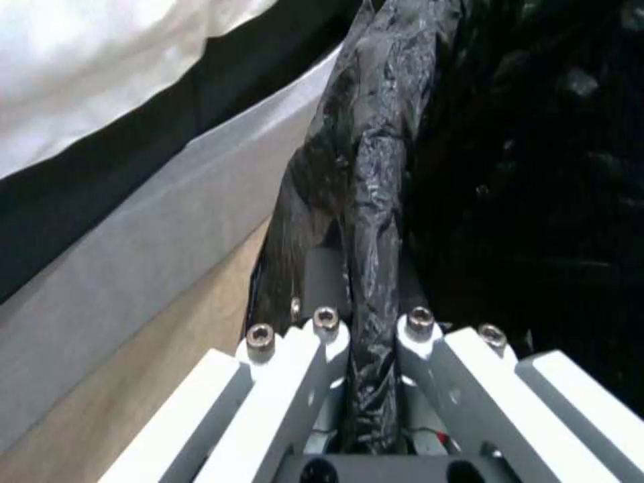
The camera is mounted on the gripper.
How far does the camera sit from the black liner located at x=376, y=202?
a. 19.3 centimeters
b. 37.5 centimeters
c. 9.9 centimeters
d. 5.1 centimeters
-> c
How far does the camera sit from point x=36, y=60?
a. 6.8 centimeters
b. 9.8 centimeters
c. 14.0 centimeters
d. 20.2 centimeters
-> d
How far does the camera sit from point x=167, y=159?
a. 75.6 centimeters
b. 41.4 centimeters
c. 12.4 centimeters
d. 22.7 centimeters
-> b
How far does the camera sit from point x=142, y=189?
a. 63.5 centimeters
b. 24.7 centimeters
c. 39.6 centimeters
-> c
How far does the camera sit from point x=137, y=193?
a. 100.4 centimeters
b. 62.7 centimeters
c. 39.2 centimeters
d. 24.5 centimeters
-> c
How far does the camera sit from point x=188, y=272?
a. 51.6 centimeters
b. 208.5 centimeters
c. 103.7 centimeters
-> a
